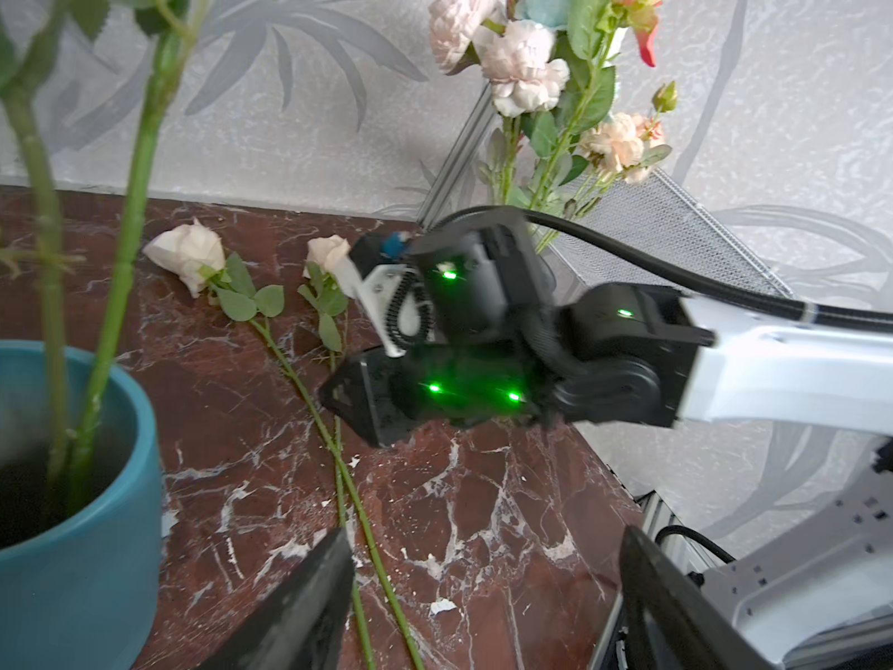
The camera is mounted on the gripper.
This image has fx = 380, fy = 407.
The blue vase: how do the jaws need to move on all three axes to get there?
Left by 13.3cm / down by 3.4cm / forward by 1.0cm.

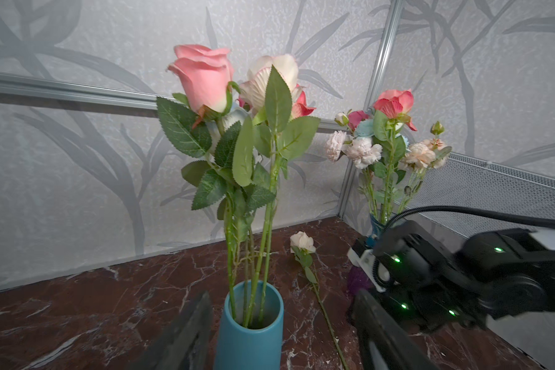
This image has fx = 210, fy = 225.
The pink rose at pixel x=203, y=69: how do the jaws need to move on all three axes to get there?
Left by 6.4cm / up by 8.8cm / forward by 13.6cm.

